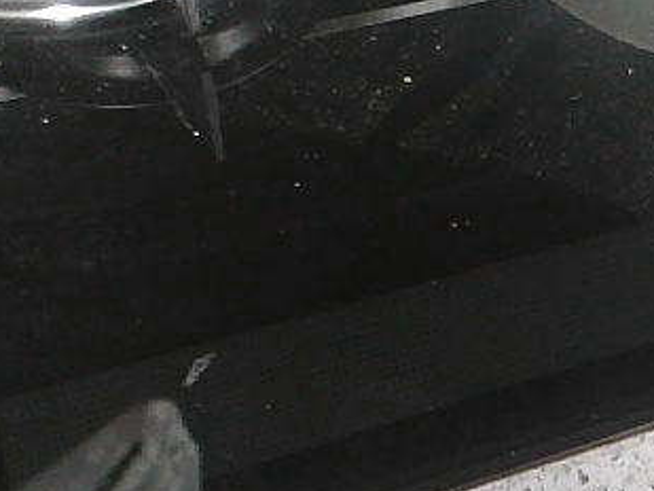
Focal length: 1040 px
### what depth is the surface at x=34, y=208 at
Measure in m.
In camera coordinates, the surface at x=34, y=208 has a depth of 0.276 meters.

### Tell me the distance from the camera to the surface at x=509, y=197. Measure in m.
The image puts the surface at x=509, y=197 at a depth of 0.276 meters.

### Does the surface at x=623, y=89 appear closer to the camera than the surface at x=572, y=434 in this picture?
No.

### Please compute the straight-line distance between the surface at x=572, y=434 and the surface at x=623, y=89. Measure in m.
In the real scene, the surface at x=572, y=434 and the surface at x=623, y=89 are separated by 0.104 meters, point to point.

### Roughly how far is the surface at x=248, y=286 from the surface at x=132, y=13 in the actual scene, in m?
distance from the surface at x=248, y=286 to the surface at x=132, y=13 is roughly 0.087 meters

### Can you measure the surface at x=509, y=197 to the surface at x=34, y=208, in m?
The segment joining the surface at x=509, y=197 and the surface at x=34, y=208 has a length of 0.122 meters.

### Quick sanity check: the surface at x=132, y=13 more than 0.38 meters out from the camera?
No.

